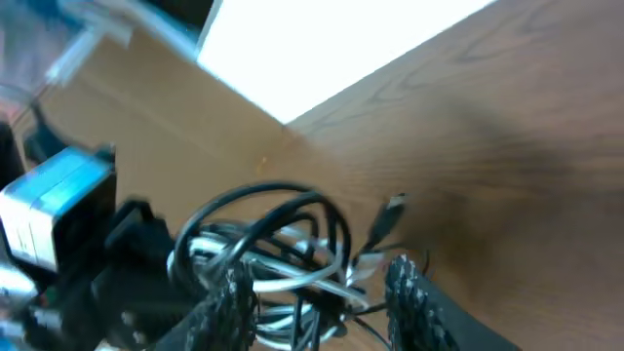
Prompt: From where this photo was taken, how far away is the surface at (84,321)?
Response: 16.4 centimeters

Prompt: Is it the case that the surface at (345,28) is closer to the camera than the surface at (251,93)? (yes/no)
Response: yes

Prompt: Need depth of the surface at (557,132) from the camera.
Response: 28.6 centimeters

